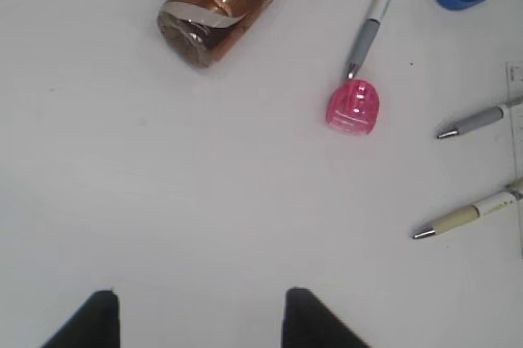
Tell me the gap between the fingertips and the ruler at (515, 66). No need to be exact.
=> 17 in
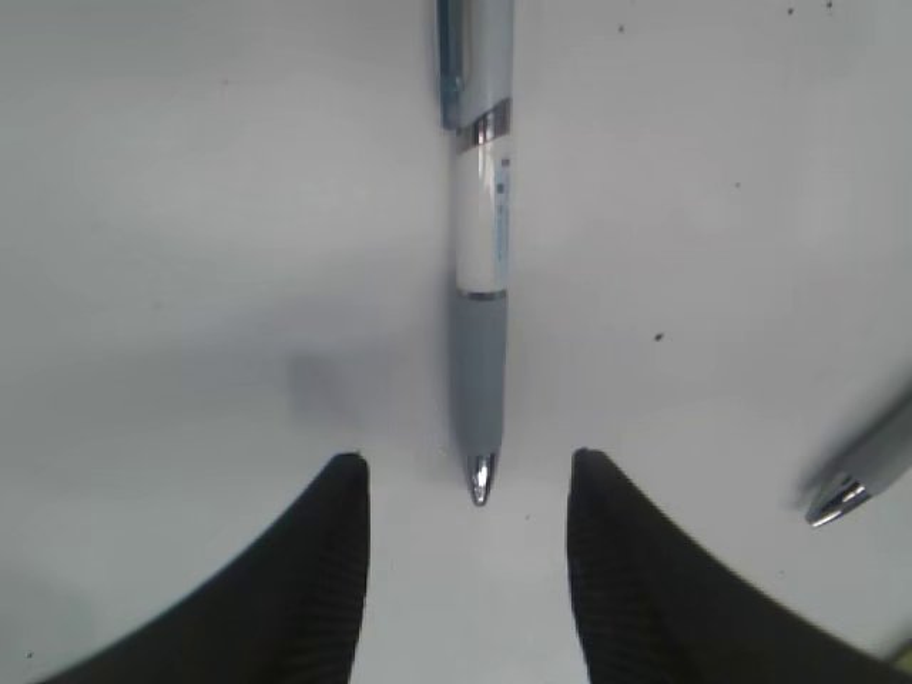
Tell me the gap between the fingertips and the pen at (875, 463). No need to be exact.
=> 5 in
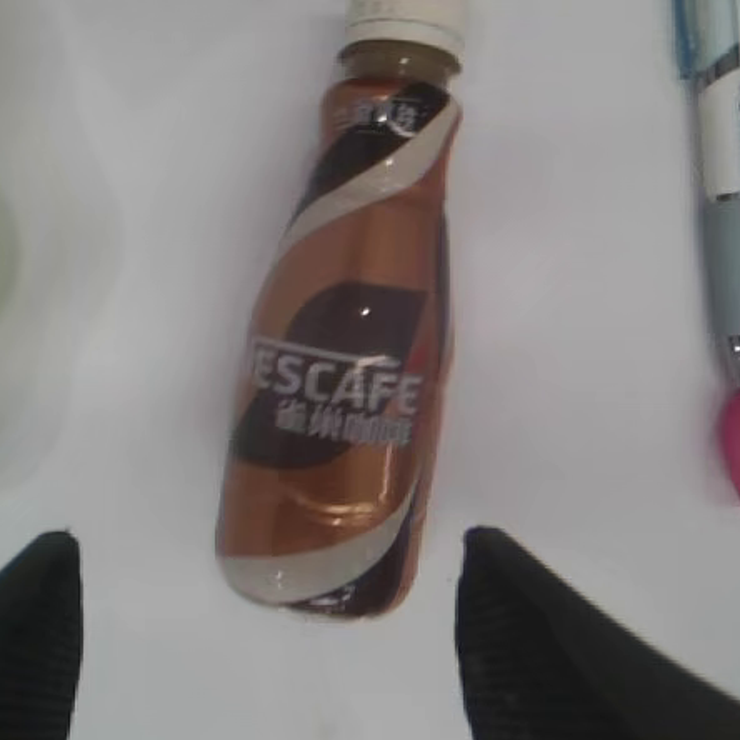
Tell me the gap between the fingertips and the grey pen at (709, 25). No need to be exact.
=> 8 in
